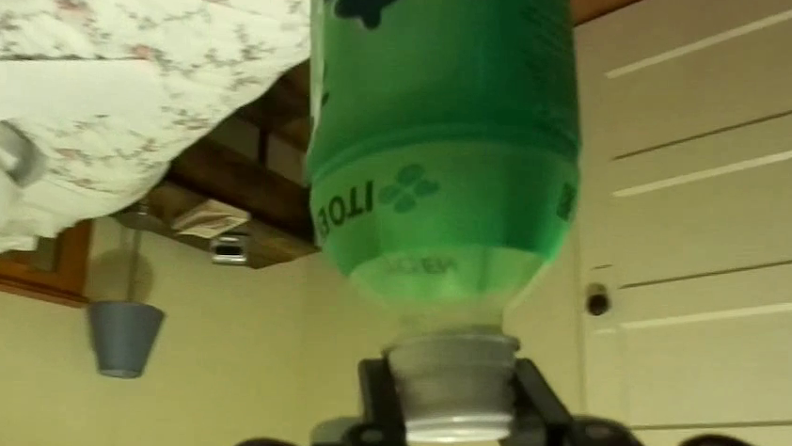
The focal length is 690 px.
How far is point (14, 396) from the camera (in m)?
1.832
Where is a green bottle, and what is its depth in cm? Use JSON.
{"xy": [444, 162], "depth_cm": 13.9}
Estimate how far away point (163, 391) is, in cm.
218.7
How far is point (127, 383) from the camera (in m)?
2.090
